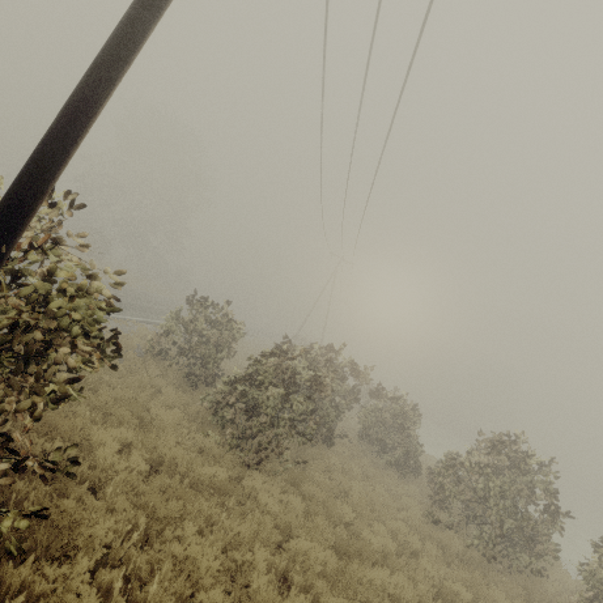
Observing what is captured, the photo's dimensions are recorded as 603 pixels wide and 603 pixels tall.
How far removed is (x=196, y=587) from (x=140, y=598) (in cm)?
69

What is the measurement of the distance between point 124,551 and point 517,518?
10.6 m

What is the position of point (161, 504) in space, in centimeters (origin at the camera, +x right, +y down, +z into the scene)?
(-206, 299, 639)

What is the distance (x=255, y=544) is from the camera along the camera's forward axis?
6550 mm

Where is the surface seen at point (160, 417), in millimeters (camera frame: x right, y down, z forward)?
(-3217, 2652, 9804)

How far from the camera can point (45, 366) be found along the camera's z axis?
5094 millimetres

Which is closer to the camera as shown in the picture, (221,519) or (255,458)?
(221,519)

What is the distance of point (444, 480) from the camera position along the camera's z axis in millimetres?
12729

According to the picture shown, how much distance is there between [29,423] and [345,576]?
5.37m

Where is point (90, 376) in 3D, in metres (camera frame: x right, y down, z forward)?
(-5.15, 1.82, 10.52)

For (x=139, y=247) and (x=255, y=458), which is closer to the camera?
(x=255, y=458)

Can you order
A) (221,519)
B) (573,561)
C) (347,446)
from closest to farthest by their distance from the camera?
(221,519)
(347,446)
(573,561)

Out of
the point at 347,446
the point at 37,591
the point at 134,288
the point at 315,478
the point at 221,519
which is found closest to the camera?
the point at 37,591

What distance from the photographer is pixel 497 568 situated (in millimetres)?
12258

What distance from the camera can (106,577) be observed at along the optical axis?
4863 millimetres

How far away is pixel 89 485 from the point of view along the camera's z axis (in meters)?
6.61

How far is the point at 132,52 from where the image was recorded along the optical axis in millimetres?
3711

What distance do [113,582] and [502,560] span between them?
12.0 meters

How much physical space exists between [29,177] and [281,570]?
6.56 m

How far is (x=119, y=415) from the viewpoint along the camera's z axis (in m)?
8.67

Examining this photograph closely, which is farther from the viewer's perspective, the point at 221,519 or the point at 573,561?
the point at 573,561
